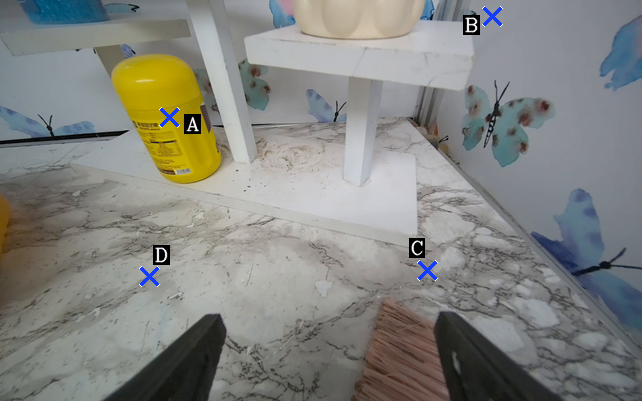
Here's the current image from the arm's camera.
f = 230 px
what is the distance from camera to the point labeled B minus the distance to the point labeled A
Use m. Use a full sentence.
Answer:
In this image, the point labeled B is behind the point labeled A by roughly 0.091 meters.
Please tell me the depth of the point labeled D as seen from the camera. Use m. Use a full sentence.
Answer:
The picture puts the point labeled D at a depth of 0.208 meters.
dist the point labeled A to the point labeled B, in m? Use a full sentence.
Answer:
The distance of the point labeled A from the point labeled B is about 0.439 meters.
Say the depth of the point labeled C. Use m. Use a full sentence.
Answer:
The point labeled C appears at a camera distance of 0.210 meters.
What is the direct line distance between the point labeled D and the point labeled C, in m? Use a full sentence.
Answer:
The real-world distance between the point labeled D and the point labeled C is approximately 0.256 meters.
